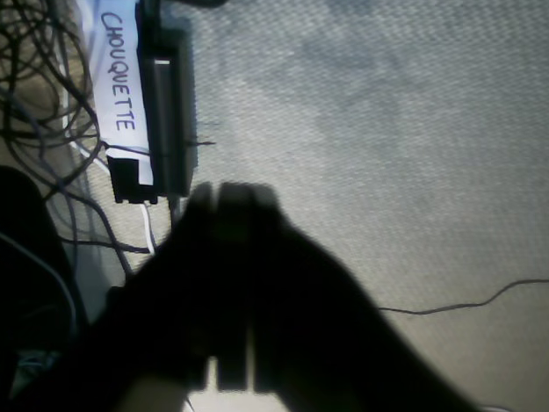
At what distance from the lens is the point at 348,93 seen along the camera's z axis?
567 mm

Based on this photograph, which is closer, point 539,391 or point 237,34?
point 237,34

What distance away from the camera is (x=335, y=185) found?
63.9 cm

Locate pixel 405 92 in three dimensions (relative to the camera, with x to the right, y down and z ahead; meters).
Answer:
(0.146, -0.126, 0.569)

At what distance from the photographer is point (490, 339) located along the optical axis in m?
0.821

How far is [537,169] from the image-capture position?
63.0 centimetres

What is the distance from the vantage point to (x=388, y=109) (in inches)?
22.83

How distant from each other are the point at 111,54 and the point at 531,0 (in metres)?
0.417

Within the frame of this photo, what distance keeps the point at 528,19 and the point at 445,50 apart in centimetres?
8.1

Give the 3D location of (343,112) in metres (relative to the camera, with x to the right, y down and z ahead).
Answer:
(0.078, -0.108, 0.580)

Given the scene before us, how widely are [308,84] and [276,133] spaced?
0.229 ft

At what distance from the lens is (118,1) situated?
1.446 ft

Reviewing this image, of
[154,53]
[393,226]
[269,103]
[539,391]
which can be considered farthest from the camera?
[539,391]

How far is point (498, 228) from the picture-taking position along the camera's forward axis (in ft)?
2.243

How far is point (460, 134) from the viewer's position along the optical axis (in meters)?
0.600

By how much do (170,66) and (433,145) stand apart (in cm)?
32.9

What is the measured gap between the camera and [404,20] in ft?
1.717

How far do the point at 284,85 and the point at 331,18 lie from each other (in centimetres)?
8.5

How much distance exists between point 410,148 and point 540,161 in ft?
0.532

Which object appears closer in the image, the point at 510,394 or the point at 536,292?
the point at 536,292

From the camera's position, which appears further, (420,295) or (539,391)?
(539,391)

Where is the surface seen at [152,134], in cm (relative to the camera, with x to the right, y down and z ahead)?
(-13.0, -7.4, 50.9)

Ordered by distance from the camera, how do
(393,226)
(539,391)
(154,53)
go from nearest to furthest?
(154,53)
(393,226)
(539,391)
